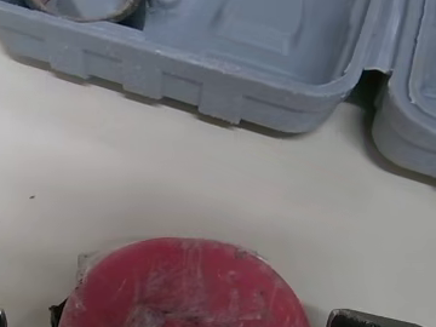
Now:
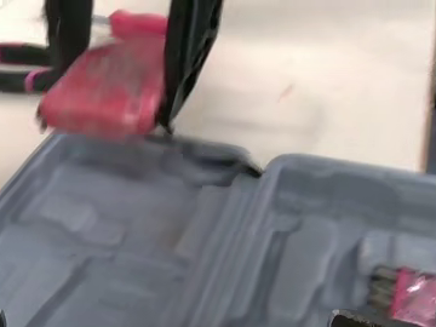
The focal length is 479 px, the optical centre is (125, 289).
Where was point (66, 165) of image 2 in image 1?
out of view
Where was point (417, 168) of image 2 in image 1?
out of view
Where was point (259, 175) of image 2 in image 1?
out of view
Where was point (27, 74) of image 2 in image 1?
out of view
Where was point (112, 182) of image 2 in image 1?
out of view
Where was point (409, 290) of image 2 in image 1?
out of view
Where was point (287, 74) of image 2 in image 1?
out of view
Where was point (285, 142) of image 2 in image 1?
out of view
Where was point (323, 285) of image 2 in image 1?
out of view
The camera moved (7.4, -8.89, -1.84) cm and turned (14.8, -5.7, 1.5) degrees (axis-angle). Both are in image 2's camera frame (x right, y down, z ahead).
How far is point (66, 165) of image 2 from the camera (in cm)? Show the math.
Match in image 1: out of view, so can't triangulate
Depth: about 28.3 cm
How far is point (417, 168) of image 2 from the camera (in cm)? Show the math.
Match in image 1: out of view, so can't triangulate
Depth: about 25.7 cm
